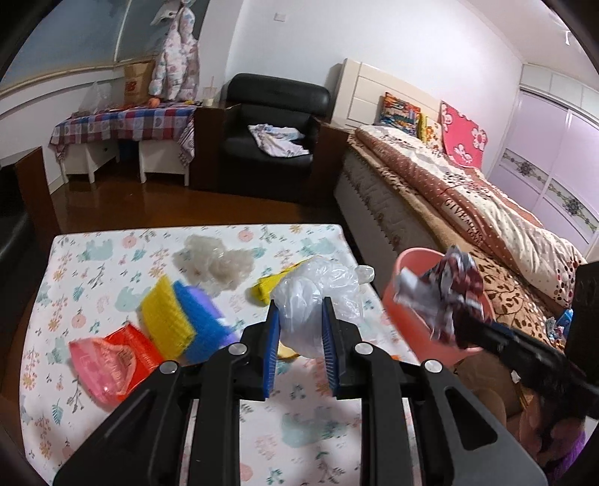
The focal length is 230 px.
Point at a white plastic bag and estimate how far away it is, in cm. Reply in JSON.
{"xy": [298, 296], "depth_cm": 11.2}
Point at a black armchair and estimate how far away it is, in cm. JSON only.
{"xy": [229, 164], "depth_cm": 124.9}
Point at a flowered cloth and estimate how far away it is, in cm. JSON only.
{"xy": [300, 436], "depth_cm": 15.8}
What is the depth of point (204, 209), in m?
1.23
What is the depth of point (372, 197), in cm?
98.9
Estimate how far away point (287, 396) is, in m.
0.19
